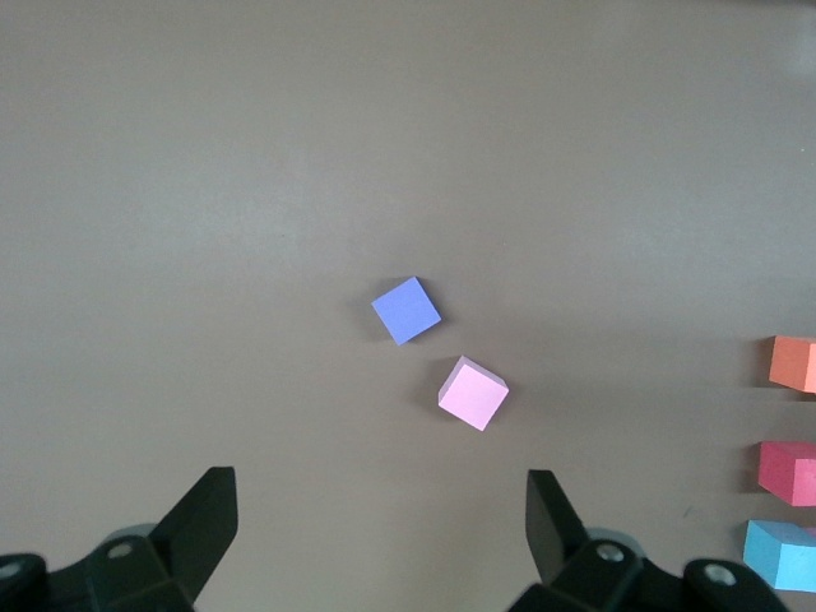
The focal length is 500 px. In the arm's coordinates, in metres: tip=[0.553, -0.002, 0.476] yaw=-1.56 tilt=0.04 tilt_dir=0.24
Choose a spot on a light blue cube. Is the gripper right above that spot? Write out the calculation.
Light blue cube: at (406, 311)
Where the gripper would land: (408, 339)
Error right in the image ≈ -0.001 m
Error up in the image ≈ 0.039 m
Image right, in the arm's axes = (cos(yaw), sin(yaw)) = (cos(-1.56), sin(-1.56)) = (0.011, -1.000)
Image up, in the arm's axes = (-sin(yaw), cos(yaw)) = (1.000, 0.011)
Move = error right × image right + error up × image up = -0.001 × (0.011, -1.000) + 0.039 × (1.000, 0.011) = (0.039, 0.001) m
New position = tip + move = (0.553, -0.002) + (0.039, 0.001) = (0.592, -0.001) m
Distance to move = √(0.039² + 0.001²) = 0.039 m
Lined up (within 0.02 m)? 0.039 ≥ 0.02, so no
